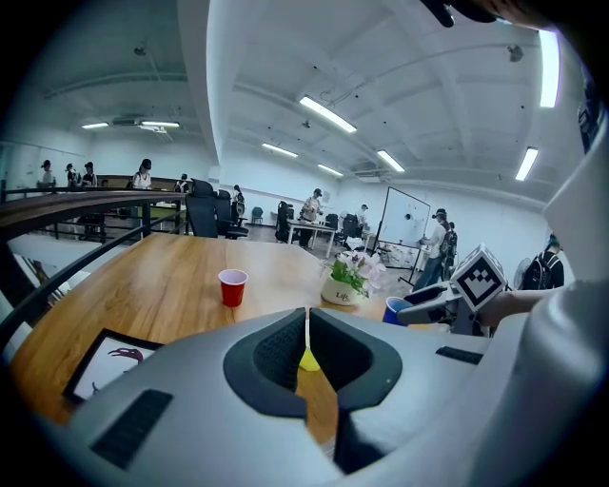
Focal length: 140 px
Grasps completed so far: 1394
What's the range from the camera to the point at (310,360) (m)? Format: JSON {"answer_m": 0.22}
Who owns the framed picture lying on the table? Can't tell from the photo.
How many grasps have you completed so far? I have completed 1394 grasps so far.
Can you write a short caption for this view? A gripper reaches over a wooden table in a busy, brightly lit workspace.
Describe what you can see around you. I'm looking out over a wooden table in a large white room with bright strip lights on the ceiling. Some cups, a pot of flowers and a framed picture are on the table, and a gripper's dark fingers are in the foreground. Several people wearing caps are further back, along with office chairs and a whiteboard.
